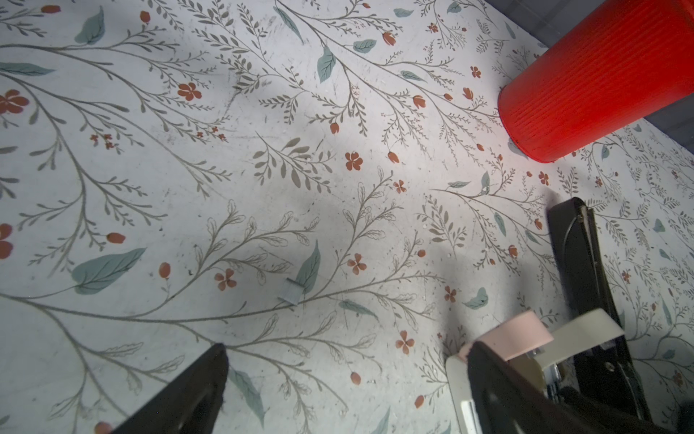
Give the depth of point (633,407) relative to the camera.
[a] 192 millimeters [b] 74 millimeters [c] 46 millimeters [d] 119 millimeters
a
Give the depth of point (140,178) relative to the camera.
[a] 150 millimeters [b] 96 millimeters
a
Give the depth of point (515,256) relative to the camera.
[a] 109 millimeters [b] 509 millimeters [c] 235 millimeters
c
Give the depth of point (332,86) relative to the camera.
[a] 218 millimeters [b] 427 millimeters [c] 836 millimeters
a
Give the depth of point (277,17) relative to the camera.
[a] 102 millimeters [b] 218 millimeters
b
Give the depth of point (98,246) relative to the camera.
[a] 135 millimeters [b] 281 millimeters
a
